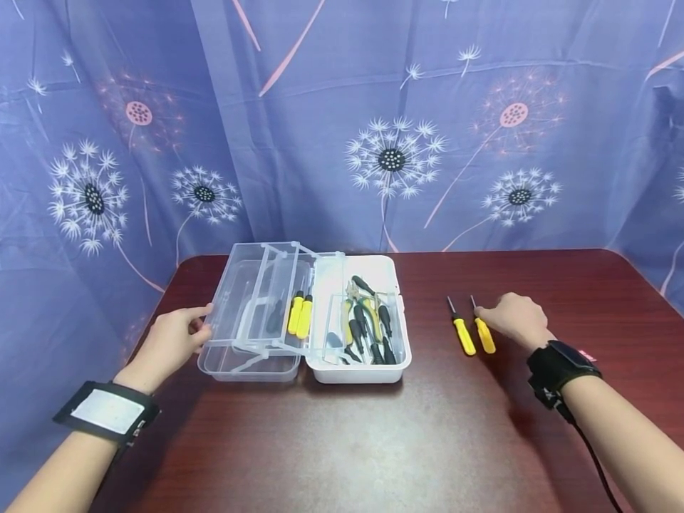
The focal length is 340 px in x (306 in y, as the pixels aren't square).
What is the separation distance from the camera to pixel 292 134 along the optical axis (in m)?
0.561

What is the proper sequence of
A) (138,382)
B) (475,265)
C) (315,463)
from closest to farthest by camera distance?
(138,382)
(315,463)
(475,265)

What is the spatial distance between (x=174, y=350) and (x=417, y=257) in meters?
0.563

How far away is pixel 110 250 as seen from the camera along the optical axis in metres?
0.504

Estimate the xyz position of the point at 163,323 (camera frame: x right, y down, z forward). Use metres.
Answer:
(-0.226, 0.095, 0.423)

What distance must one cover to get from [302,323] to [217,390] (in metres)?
0.183

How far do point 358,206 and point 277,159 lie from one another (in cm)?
19.2

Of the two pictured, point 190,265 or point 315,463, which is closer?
point 315,463

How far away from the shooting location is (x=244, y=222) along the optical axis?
0.714 m

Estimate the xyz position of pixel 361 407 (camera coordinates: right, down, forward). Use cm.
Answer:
(2.9, 25.2, 51.2)

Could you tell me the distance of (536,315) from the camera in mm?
503

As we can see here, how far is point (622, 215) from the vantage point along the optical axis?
70.2 cm

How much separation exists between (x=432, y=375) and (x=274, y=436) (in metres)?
0.262

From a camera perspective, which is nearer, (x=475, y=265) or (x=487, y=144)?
(x=487, y=144)

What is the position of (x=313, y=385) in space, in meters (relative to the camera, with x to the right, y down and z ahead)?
(-0.046, 0.228, 0.540)

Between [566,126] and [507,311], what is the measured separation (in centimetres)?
35.4

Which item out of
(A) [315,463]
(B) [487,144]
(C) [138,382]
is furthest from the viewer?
(B) [487,144]

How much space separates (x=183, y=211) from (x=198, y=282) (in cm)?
17.6

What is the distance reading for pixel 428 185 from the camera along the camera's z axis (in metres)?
0.650

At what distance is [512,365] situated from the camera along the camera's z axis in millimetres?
558

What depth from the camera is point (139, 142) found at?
57.4 cm

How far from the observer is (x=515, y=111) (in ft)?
1.821

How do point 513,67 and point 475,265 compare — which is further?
point 475,265
